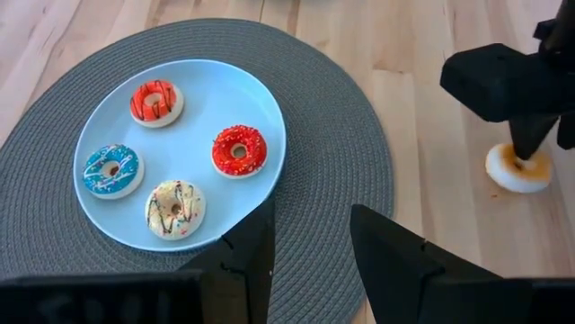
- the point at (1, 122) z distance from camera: 270 mm
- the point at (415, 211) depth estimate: 237 mm
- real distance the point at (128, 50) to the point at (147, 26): 38 mm
